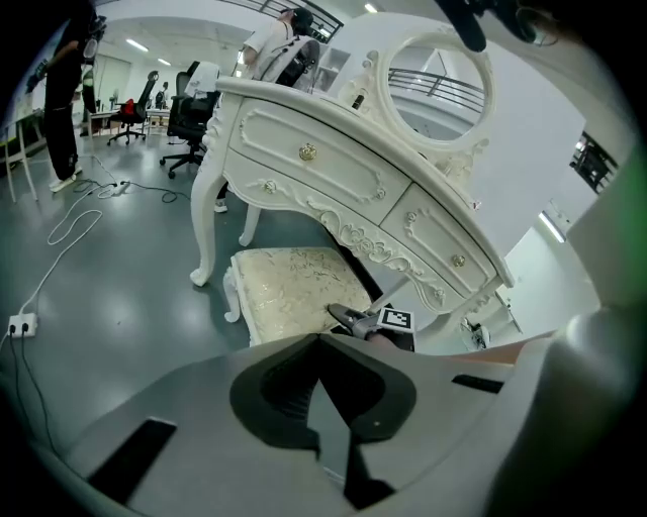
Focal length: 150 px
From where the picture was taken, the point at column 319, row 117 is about 8.4 inches away.
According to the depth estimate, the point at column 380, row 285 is 44.4 inches from the camera.
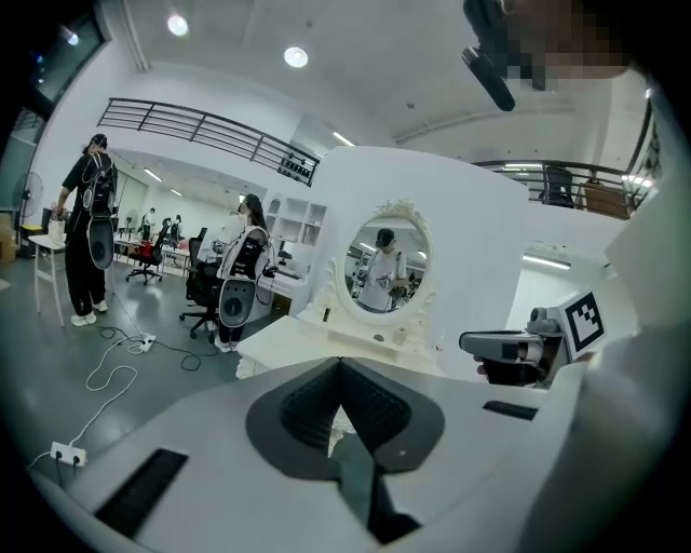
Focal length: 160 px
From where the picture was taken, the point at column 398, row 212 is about 32.7 inches away.
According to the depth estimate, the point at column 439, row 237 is 40.9 inches from the camera.
